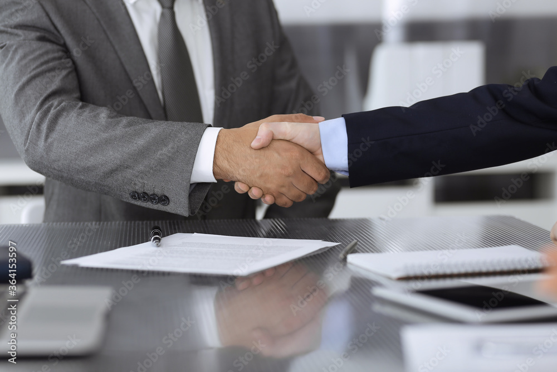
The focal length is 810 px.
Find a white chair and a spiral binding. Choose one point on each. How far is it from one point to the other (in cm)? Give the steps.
White chair: at (423, 71), depth ≈ 265.4 cm
Spiral binding: at (476, 267), depth ≈ 85.8 cm
Difference in the image plane ≈ 53.3 cm
Depth difference = 265.4 - 85.8 = 179.6 cm
Distance = √(difference in the image plane² + depth difference²) = √(53.3² + 179.6²) = 187.3 cm
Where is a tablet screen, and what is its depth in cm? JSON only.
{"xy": [483, 296], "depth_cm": 76.2}
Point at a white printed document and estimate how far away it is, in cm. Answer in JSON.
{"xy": [206, 254], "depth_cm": 95.9}
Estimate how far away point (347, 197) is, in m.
2.624
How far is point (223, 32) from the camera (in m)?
1.552
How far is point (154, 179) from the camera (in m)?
1.188
